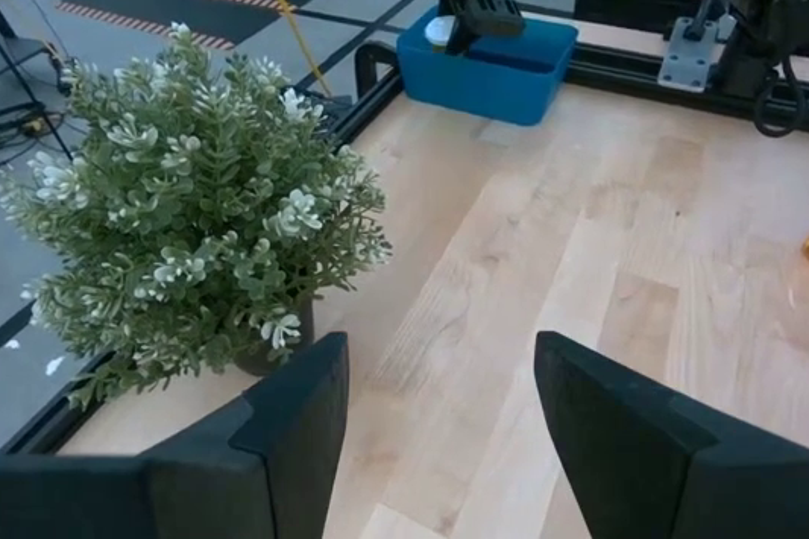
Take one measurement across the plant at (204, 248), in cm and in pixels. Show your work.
Physical size ≈ 14.1 cm
Endpoints: (128, 66), (248, 351)
Apparent size = √((248 - 128)² + (351 - 66)²) = 309 px
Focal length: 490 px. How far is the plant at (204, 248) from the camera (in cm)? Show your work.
Distance = focal length · physical size / apparent size = 490 · 14.1 / 309 = 22.4 cm
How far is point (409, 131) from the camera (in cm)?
55.2
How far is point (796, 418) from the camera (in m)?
0.320
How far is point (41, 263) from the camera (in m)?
1.639
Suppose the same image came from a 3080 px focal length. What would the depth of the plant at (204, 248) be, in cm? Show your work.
Distance = focal length · physical size / apparent size = 3080 · 14.1 / 309 = 140.5 cm
